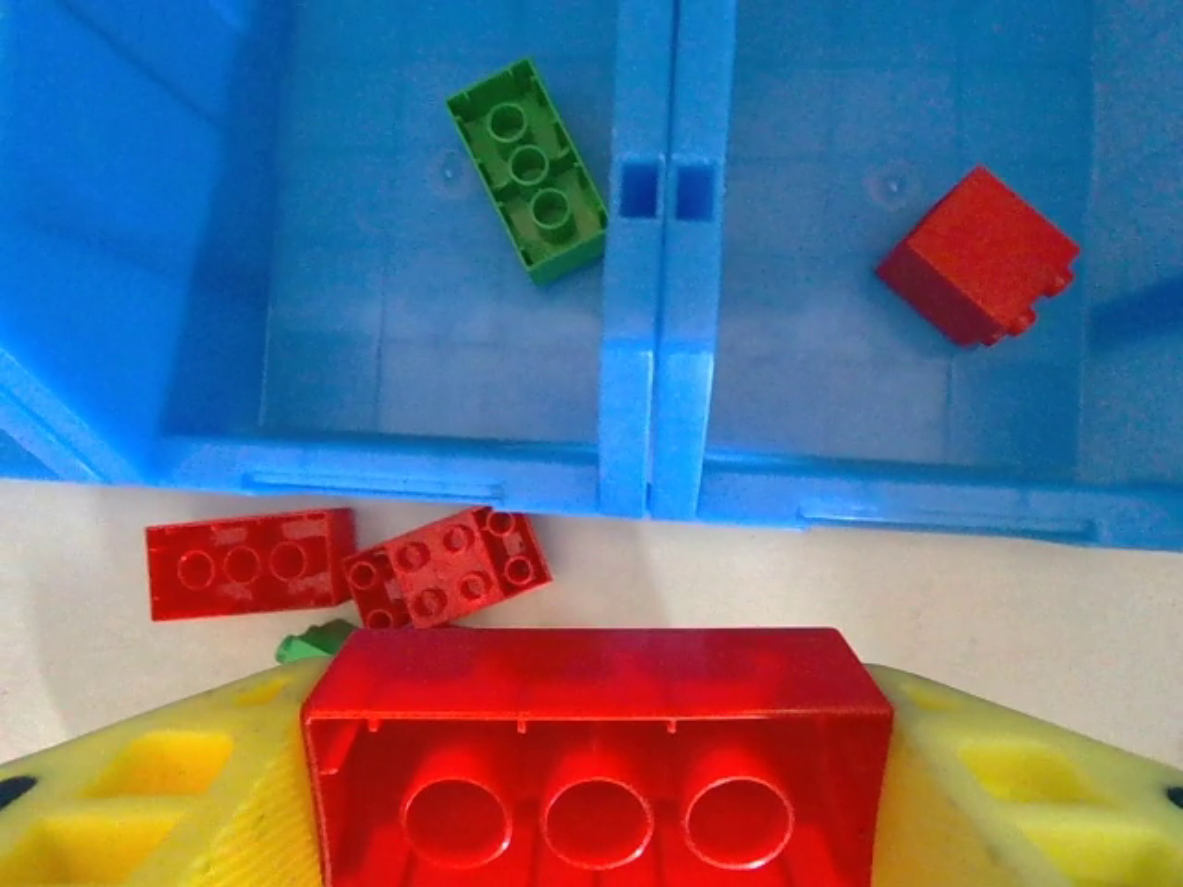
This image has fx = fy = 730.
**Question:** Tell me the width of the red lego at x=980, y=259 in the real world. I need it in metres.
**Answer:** 0.041 m

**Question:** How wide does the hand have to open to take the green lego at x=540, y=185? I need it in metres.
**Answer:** 0.030 m

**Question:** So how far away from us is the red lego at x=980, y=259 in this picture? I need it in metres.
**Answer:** 0.210 m

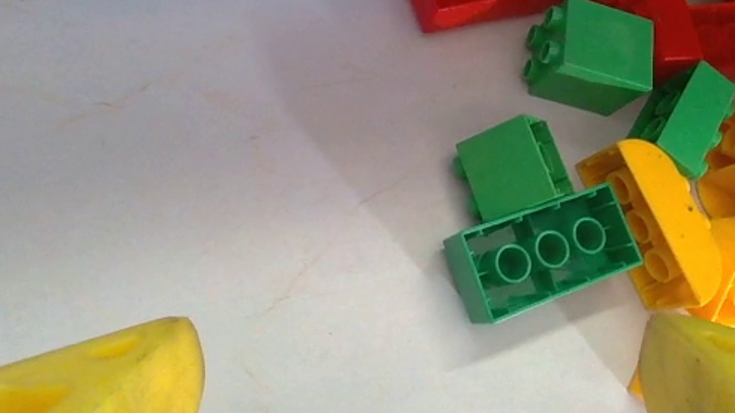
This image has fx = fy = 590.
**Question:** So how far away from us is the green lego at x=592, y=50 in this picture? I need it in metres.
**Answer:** 0.226 m

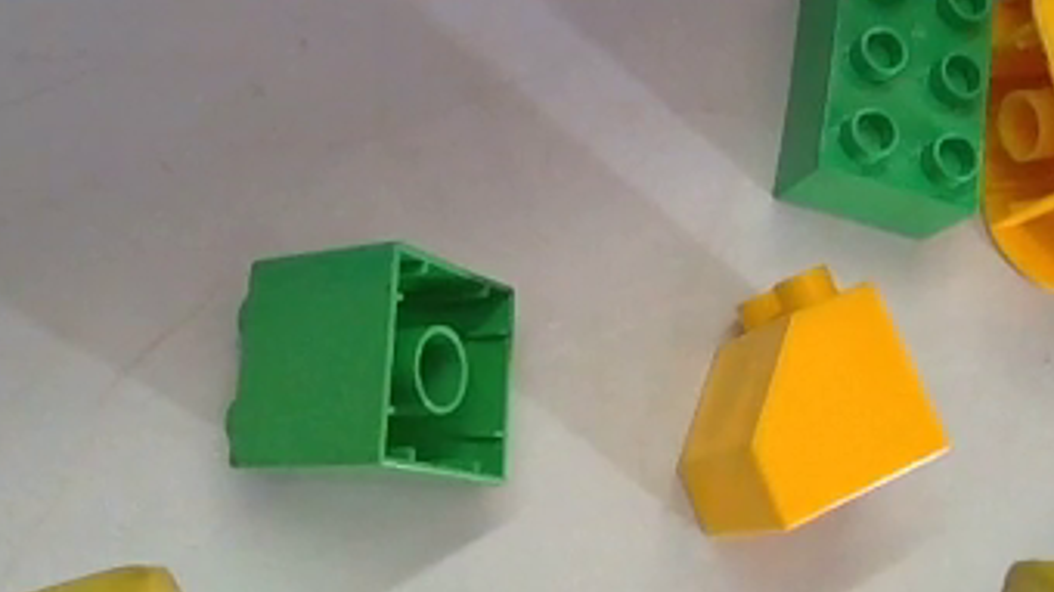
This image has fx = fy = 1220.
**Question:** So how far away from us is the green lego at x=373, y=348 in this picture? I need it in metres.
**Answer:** 0.170 m

